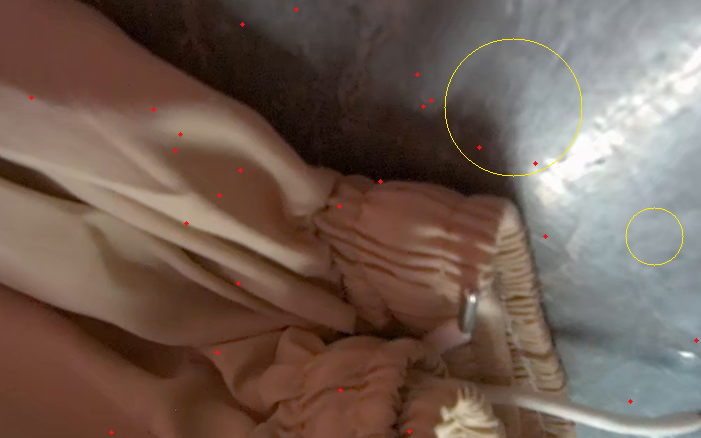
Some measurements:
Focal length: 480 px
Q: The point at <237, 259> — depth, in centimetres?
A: 10.5cm or so.
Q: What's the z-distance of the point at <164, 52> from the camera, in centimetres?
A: 11.0cm.
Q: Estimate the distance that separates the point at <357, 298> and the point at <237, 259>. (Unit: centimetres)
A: Looks like 2.7cm.
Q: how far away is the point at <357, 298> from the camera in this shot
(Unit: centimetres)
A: Depth: 10.6cm.
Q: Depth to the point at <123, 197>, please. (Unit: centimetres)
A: 10.1cm from the camera.
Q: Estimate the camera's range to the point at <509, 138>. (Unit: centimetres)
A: 9.1cm from the camera.
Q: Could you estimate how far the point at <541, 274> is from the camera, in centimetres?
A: About 11.7cm from the camera.
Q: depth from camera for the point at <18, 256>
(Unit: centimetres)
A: Estimated at 11.9cm.
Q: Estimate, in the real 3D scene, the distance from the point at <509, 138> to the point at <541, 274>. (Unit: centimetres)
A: 4.1cm or so.
